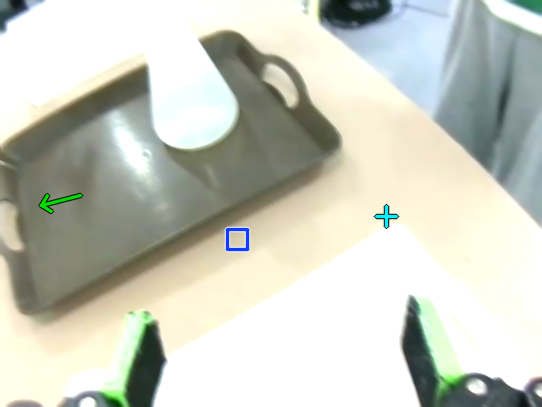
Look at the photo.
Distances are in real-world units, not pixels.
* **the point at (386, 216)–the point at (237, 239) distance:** 0.152 meters
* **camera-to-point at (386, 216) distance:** 0.425 meters
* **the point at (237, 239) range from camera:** 0.433 meters
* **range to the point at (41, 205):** 0.488 meters
